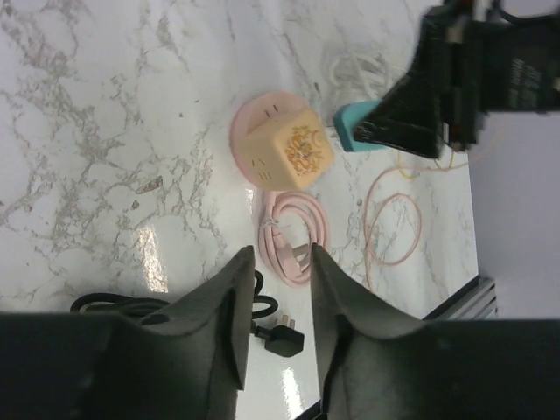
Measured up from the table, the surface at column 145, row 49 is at 0mm.
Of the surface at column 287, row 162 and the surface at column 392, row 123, the surface at column 287, row 162 is lower.
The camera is 307mm above the table.
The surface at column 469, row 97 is 211mm above the table.
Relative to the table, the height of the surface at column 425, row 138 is 173mm.
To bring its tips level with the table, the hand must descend 189mm.
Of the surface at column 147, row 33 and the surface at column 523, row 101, the surface at column 147, row 33 is lower.
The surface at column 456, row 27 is 217mm above the table.
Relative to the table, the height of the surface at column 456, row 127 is 197mm.
